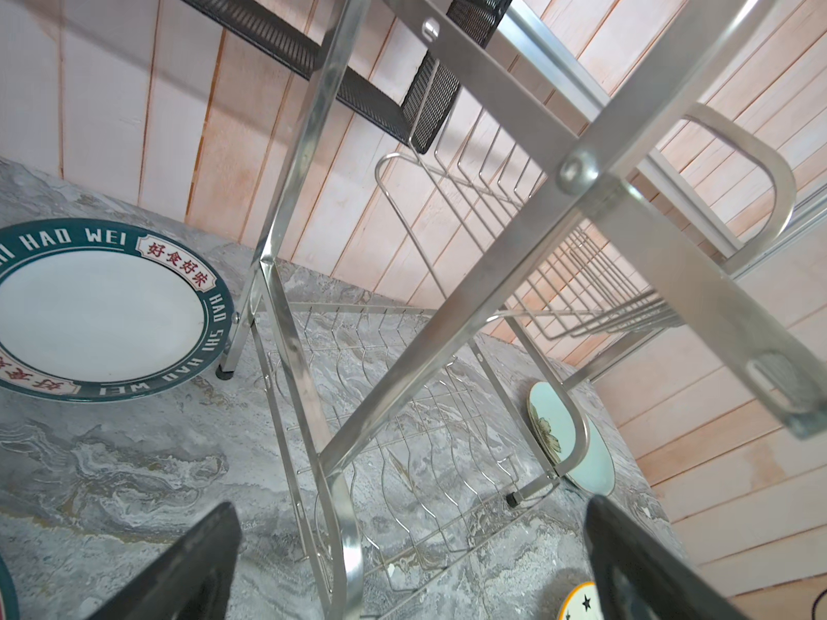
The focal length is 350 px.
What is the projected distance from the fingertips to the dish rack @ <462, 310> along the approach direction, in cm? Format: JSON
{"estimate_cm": 4.5}
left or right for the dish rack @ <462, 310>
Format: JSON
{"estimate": "right"}
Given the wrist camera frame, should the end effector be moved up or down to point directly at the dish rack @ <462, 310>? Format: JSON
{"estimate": "up"}
